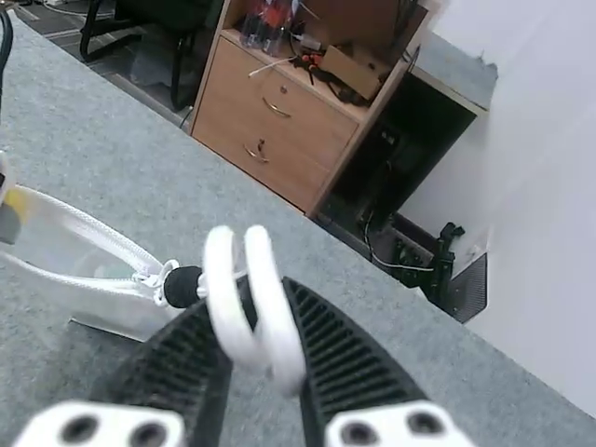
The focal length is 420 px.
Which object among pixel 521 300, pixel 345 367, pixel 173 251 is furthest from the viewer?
pixel 521 300

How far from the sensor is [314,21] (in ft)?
4.298

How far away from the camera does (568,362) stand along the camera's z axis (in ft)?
2.611

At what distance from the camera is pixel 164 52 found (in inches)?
79.80

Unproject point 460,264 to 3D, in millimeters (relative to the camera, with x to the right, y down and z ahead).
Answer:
(603, 155, 1631)

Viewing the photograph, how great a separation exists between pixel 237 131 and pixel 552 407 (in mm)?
1188

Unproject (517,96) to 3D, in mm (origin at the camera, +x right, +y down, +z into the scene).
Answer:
(748, -450, 1486)

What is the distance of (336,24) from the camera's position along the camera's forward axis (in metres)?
1.288

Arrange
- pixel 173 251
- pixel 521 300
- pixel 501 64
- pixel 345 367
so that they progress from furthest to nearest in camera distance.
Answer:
pixel 501 64 > pixel 521 300 > pixel 173 251 > pixel 345 367

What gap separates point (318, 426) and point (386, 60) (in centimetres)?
133.2

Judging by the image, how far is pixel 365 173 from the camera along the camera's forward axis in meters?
1.713

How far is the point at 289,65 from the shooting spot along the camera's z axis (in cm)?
129.0

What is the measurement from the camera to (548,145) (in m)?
1.492

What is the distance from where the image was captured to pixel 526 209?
1.387m

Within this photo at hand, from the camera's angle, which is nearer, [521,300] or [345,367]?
[345,367]

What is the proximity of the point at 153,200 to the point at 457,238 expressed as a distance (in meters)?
1.545

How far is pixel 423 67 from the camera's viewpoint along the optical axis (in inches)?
50.22

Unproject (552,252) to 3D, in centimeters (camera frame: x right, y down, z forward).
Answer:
(63.5, 7.4, 108.1)

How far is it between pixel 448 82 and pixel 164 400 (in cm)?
135.1

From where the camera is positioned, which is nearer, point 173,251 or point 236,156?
point 173,251

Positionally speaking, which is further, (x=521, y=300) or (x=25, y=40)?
(x=521, y=300)

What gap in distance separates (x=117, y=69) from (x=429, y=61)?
53.29 inches

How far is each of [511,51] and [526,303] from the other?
890 mm
